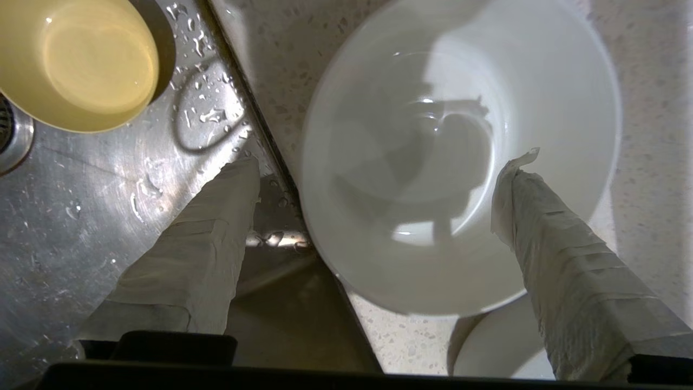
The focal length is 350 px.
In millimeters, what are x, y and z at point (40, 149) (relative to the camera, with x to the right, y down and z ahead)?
(-290, -44, 324)

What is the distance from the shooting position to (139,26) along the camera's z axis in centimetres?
30.4

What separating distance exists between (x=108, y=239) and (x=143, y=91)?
0.157m

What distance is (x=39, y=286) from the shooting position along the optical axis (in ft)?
1.167

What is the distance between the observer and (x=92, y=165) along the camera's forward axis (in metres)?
0.336

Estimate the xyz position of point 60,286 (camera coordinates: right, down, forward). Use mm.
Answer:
(-301, 94, 359)

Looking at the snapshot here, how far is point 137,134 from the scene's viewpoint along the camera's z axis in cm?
33.7

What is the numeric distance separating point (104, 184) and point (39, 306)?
0.152 meters

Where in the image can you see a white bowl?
(460, 157)

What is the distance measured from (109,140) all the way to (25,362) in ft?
0.855

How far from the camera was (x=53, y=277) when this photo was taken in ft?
1.168

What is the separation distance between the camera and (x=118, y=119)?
0.317 metres

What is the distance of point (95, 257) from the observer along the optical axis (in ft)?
1.175

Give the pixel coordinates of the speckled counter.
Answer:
[650,109]

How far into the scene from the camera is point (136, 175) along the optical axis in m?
0.346

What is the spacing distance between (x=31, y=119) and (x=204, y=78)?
161 millimetres
